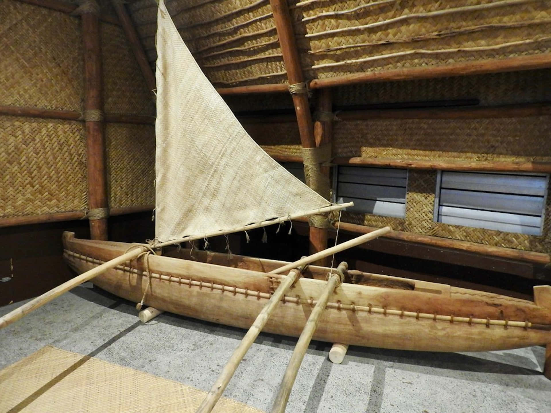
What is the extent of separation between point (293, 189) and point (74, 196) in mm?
2295

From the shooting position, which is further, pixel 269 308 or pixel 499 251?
pixel 499 251

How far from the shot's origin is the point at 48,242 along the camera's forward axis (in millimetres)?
3314

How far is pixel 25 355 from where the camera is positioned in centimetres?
236

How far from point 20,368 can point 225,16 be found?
114 inches

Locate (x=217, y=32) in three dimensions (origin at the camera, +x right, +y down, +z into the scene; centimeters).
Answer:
(-48, -146, 290)

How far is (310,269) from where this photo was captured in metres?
2.67

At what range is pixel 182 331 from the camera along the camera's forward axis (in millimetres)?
2648

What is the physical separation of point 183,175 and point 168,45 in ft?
3.12

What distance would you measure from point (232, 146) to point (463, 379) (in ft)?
6.80

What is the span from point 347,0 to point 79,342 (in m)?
3.06

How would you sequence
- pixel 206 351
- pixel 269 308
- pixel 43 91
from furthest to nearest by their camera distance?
pixel 43 91
pixel 206 351
pixel 269 308

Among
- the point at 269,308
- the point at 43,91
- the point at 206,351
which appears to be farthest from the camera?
the point at 43,91

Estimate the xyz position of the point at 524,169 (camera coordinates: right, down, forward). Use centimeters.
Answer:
(171, -25, 237)

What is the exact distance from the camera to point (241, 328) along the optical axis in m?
2.60

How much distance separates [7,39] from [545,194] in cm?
435

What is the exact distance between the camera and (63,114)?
10.3 feet

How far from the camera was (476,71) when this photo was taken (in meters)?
2.18

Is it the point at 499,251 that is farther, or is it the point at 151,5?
the point at 151,5

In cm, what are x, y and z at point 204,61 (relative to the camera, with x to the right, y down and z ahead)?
(-66, -134, 320)

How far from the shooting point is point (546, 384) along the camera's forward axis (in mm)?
2055

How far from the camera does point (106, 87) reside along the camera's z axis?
3389 millimetres

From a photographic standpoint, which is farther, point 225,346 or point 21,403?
point 225,346
